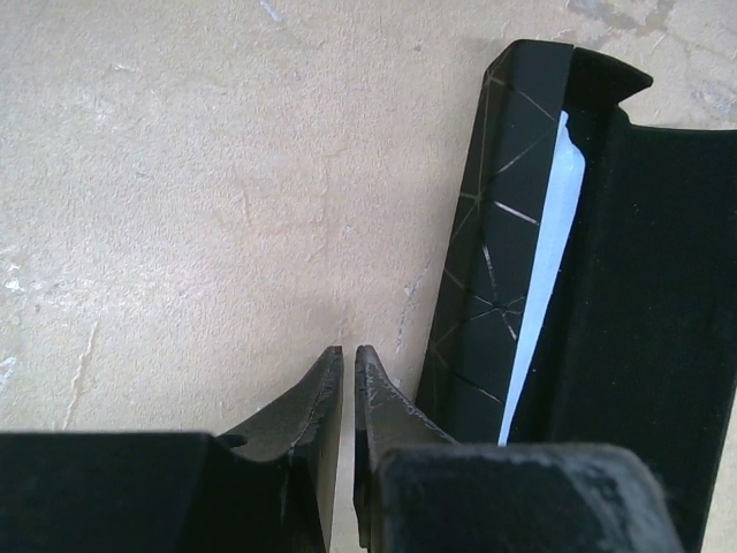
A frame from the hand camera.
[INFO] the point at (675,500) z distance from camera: 0.17 meters
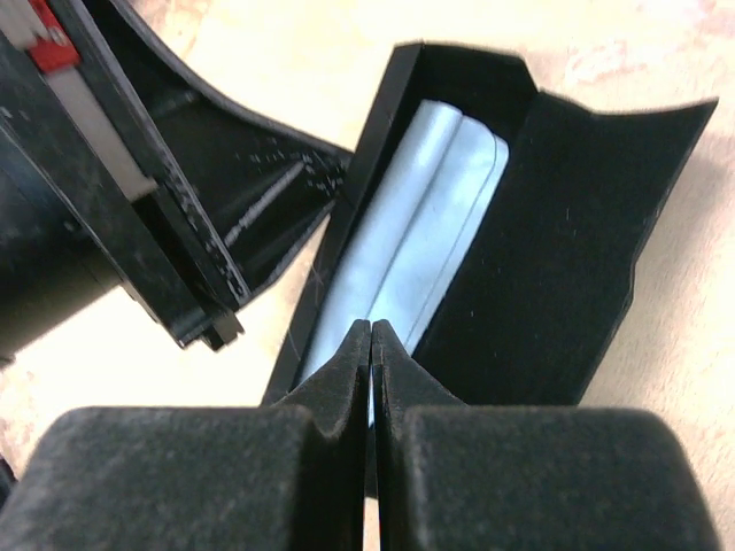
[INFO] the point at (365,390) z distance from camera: 0.09 meters
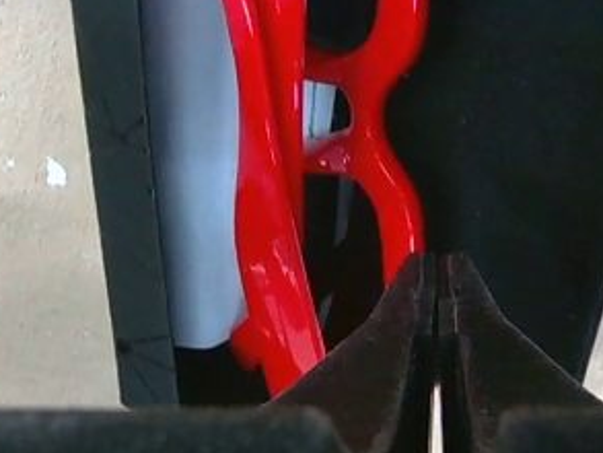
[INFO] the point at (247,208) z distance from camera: 0.16 meters
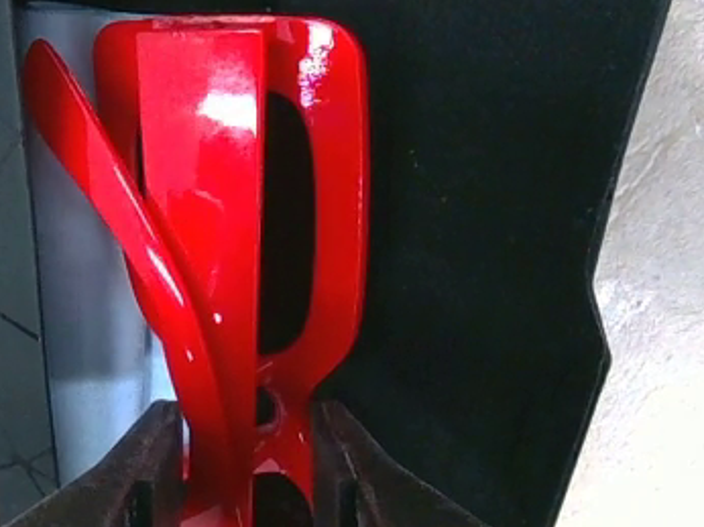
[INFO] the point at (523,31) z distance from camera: 0.12 meters
